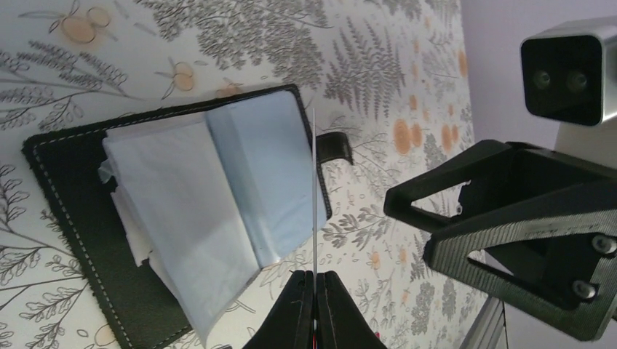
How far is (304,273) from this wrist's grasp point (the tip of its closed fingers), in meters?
0.011

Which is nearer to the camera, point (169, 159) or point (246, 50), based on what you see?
point (169, 159)

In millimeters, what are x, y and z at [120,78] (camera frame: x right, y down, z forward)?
(-87, -44, 143)

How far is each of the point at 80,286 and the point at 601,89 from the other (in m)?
0.233

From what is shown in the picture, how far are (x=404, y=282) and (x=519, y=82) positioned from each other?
0.468 metres

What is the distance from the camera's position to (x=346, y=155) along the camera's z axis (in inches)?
10.48

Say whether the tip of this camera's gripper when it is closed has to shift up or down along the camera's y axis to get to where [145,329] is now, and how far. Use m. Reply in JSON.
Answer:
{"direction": "down", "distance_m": 0.037}

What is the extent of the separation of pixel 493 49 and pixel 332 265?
1.869 feet

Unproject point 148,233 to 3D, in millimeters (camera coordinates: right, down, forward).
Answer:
(-65, 24, 126)

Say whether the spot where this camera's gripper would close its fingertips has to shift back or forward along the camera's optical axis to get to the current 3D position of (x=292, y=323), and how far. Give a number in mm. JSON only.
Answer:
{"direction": "back", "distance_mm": 33}

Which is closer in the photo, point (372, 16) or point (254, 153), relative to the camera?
point (254, 153)

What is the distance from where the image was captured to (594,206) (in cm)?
11.5

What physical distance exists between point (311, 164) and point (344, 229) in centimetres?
7.6

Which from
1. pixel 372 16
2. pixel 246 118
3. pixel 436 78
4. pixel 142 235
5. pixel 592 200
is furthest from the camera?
pixel 436 78

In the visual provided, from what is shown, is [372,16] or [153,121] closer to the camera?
[153,121]

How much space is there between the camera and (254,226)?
18.1 centimetres

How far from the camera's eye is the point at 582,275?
0.126m

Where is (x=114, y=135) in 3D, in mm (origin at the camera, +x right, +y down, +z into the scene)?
(-81, -16, 130)

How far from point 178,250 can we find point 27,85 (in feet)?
0.282

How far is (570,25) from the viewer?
146mm

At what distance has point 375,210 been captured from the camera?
0.303 metres

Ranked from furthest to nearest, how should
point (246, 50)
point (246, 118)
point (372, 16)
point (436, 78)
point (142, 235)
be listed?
1. point (436, 78)
2. point (372, 16)
3. point (246, 50)
4. point (246, 118)
5. point (142, 235)

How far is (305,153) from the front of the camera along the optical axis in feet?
0.702

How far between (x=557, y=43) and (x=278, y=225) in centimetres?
16.7

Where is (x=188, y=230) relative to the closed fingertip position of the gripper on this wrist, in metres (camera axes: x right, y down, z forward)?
(-0.057, -0.009, 0.048)

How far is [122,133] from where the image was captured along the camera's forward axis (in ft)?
0.434

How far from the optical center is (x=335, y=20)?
0.890 ft
